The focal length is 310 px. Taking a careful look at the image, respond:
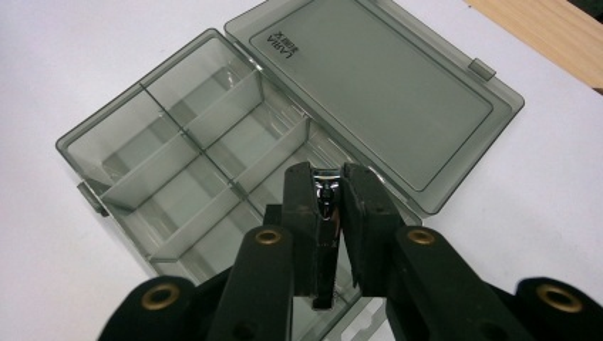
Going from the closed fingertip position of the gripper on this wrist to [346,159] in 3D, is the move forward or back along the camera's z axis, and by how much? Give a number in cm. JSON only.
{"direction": "forward", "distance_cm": 11.8}

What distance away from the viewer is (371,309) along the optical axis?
172mm

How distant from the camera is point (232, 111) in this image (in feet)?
0.726

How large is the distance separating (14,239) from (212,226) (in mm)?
139

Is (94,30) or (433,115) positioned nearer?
(433,115)

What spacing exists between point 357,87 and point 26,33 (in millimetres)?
288

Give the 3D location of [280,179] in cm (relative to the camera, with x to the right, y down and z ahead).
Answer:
(-1.5, 0.7, 22.8)

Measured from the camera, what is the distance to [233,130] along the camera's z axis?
0.783 ft

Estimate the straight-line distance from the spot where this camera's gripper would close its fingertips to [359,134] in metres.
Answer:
0.126

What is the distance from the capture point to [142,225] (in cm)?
21.8

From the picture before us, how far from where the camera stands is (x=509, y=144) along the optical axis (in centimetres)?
23.6

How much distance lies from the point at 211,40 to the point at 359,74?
115 mm

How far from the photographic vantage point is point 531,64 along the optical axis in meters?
0.256

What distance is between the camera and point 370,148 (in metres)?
0.222

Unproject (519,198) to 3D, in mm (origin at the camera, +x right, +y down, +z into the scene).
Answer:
(160, 21, 224)

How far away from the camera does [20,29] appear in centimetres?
26.7

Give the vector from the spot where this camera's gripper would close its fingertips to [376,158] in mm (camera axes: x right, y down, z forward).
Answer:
(44, -15, 105)

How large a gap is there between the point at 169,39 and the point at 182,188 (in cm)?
13.5

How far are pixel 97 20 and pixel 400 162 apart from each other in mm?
285

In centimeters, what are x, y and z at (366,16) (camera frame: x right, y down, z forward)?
(5.6, -13.2, 26.4)

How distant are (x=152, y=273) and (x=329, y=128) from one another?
15.4cm

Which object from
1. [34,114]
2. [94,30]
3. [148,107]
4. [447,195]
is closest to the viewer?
[447,195]

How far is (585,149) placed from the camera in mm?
235

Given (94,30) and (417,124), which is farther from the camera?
(94,30)

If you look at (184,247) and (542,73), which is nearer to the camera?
(184,247)

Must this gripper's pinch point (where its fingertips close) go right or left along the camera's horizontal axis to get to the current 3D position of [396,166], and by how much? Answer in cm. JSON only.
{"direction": "right", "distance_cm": 5.8}

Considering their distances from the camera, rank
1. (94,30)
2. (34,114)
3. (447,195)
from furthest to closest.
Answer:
(94,30) → (34,114) → (447,195)
